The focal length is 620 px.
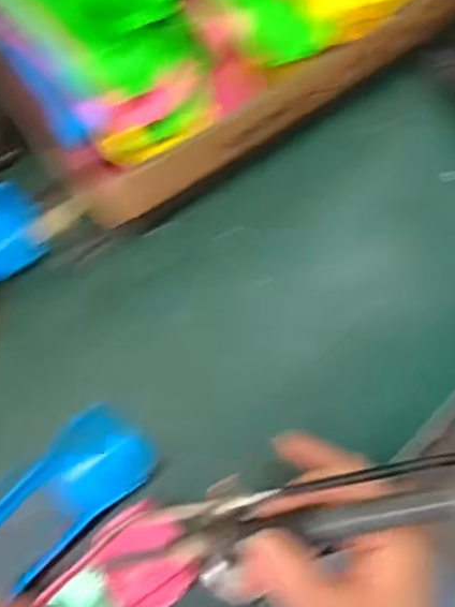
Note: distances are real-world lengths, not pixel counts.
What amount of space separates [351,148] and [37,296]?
232 mm

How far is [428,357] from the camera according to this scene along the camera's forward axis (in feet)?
1.502

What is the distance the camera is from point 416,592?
0.910 ft

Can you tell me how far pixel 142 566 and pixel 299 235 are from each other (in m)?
0.231

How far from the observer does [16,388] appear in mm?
403

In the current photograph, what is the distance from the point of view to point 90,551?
1.146 ft

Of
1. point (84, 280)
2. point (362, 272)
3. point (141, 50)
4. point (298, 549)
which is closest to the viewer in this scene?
point (298, 549)

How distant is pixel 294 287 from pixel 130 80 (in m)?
0.195

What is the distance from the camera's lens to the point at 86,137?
0.338 m

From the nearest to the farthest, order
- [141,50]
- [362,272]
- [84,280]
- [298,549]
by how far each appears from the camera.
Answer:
[298,549] → [141,50] → [84,280] → [362,272]

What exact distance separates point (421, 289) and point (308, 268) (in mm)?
86

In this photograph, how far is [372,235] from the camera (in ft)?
1.465

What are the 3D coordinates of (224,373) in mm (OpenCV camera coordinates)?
(0, 48, 446)

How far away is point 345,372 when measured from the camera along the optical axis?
466 mm

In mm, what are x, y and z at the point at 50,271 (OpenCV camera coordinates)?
(-111, -22, 407)

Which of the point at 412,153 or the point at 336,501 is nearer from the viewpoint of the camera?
the point at 336,501

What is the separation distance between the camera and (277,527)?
11.02 inches

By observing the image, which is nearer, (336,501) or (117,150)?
(336,501)

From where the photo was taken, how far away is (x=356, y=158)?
427mm

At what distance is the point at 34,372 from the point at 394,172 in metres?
0.276

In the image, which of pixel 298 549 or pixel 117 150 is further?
pixel 117 150

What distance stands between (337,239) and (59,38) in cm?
22.9

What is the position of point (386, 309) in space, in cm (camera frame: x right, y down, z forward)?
(12.1, 0.3, 45.9)
